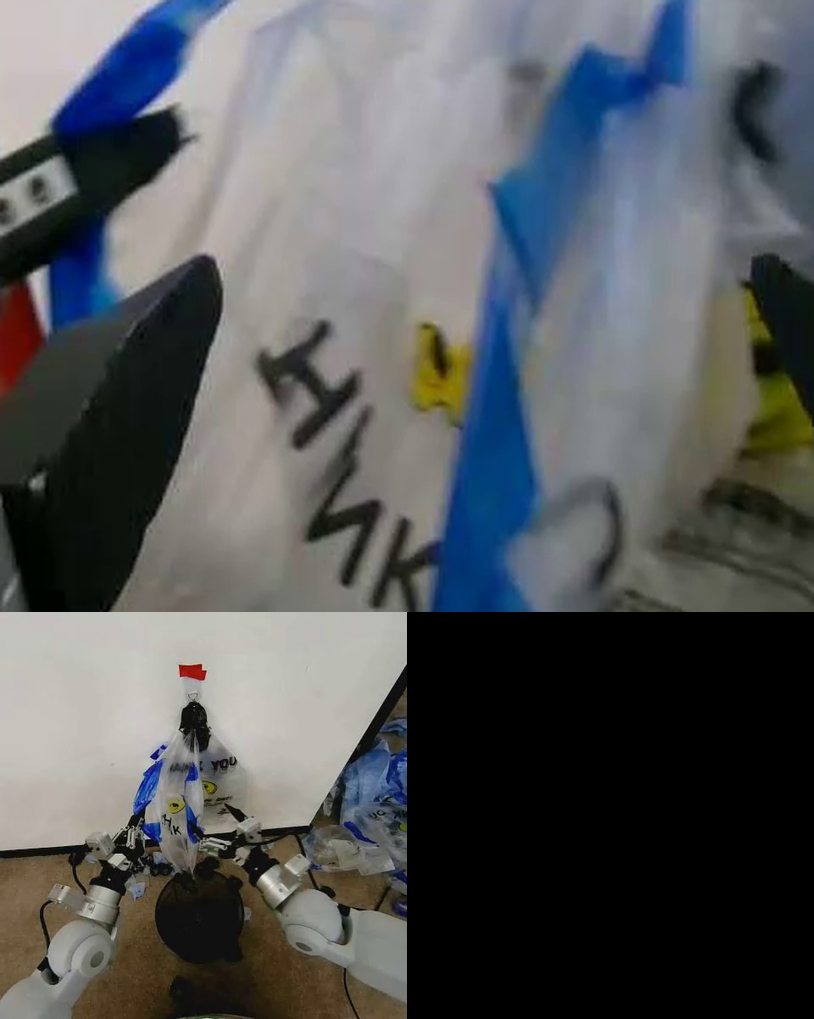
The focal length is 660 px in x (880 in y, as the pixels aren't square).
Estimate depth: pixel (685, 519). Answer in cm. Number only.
32.1
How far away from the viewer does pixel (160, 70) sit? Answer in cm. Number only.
19.2
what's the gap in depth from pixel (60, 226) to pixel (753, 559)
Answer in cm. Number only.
12.8
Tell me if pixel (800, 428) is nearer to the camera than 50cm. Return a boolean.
true
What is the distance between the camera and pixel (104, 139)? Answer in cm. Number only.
18.5
